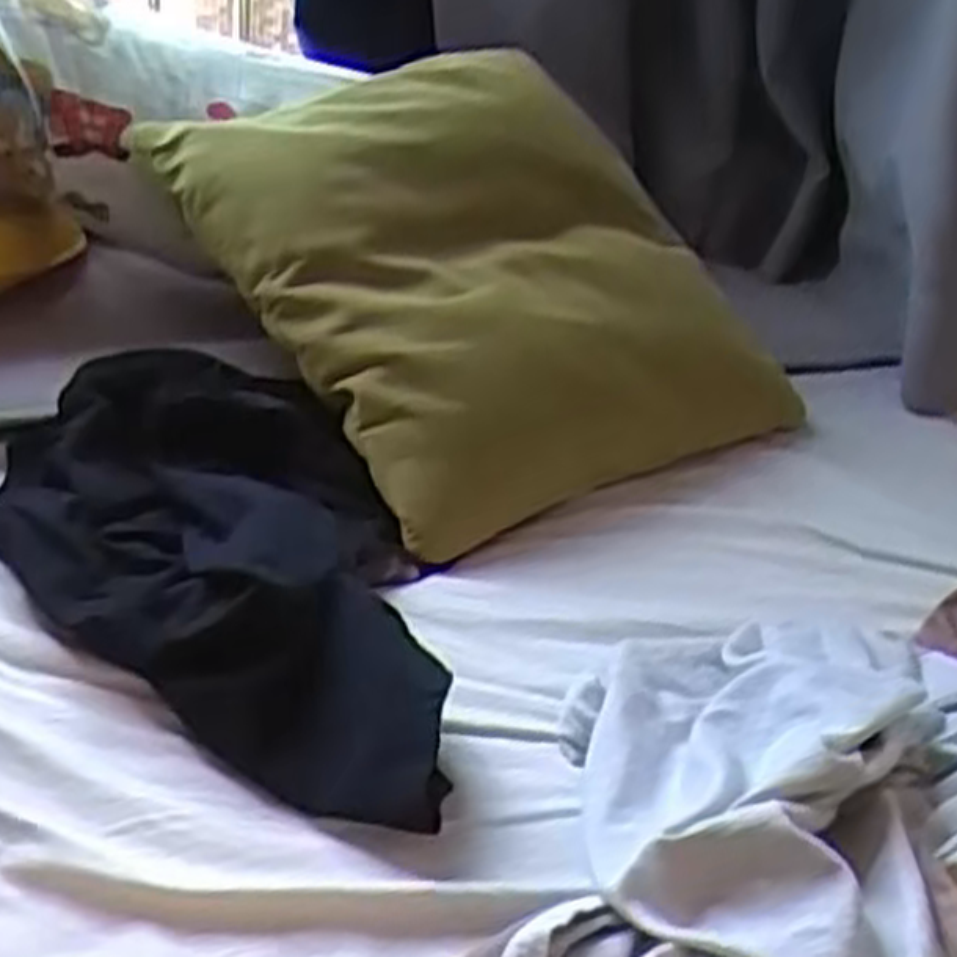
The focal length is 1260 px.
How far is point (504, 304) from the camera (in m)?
0.907
